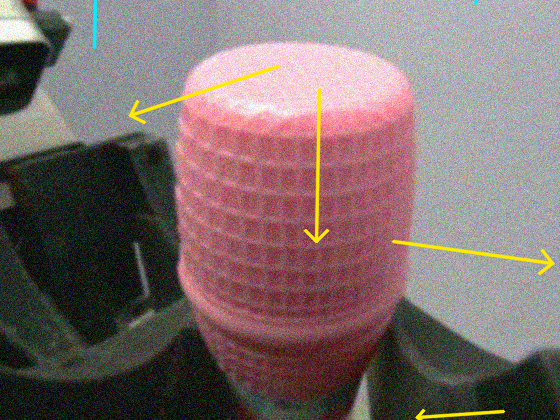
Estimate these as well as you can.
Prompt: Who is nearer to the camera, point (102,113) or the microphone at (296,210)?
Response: The microphone at (296,210)

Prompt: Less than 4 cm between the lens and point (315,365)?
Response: No

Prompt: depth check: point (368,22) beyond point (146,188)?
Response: Yes

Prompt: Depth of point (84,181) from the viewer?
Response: Approx. 19.1 cm

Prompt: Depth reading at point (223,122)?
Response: Approx. 6.2 cm

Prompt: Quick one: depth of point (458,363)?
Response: Approx. 7.0 cm

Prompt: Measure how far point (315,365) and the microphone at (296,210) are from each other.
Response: Approx. 3.3 cm

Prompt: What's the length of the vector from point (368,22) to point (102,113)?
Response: Approx. 30.3 cm

